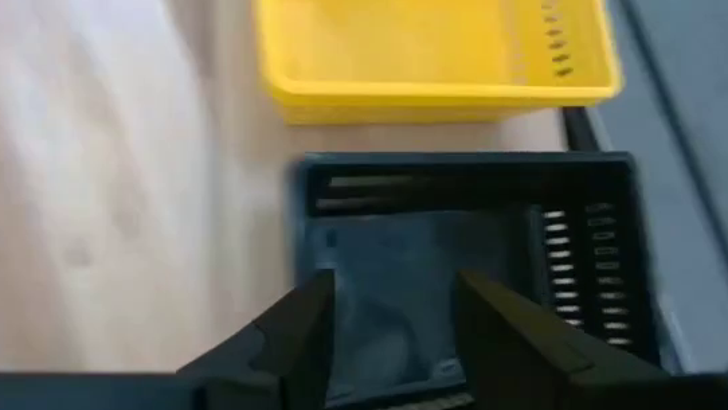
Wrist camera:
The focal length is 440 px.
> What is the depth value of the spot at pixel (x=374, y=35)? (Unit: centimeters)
I'd estimate 23.8 cm.
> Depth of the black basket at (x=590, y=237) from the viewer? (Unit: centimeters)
Looks like 23.3 cm.
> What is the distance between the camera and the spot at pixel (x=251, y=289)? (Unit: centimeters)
I'd say 23.5 cm.
